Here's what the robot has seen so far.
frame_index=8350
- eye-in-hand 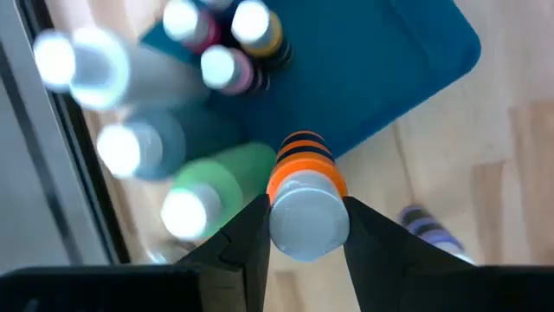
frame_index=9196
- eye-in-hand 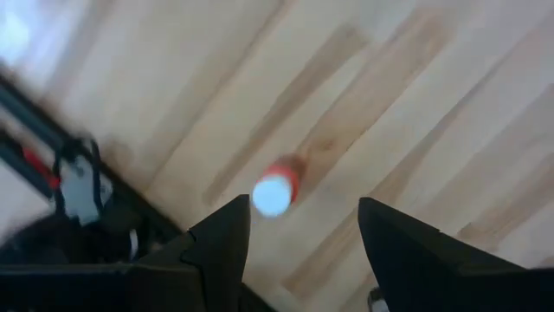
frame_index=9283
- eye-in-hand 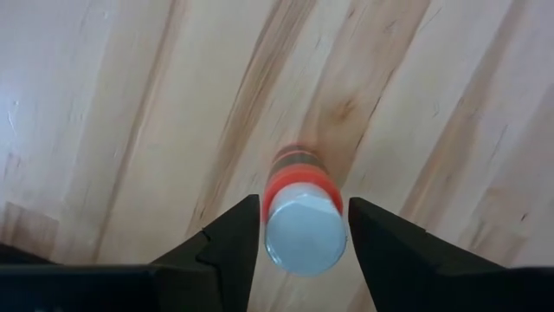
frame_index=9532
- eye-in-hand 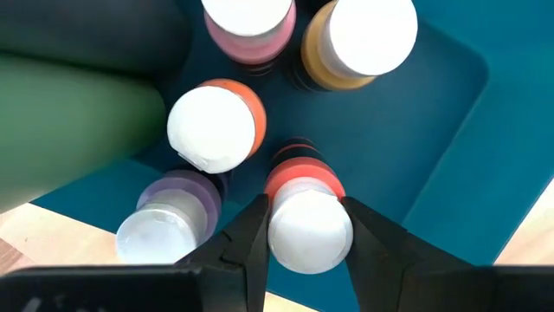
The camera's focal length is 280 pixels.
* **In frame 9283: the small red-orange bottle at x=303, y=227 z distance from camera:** 89 mm
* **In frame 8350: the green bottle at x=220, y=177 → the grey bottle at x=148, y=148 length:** 44 mm
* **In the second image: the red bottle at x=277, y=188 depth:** 195 mm
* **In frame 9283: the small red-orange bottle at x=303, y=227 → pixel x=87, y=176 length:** 171 mm
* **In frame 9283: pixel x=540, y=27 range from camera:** 163 mm
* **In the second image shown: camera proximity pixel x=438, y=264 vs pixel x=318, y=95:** pixel x=438, y=264
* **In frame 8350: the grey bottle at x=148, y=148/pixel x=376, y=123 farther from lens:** pixel x=376, y=123
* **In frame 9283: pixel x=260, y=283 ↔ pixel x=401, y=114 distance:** 151 mm
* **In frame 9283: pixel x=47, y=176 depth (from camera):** 190 mm
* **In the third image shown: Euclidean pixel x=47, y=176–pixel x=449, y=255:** 235 mm
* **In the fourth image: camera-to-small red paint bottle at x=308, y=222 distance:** 88 mm
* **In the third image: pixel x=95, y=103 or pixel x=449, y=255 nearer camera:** pixel x=449, y=255
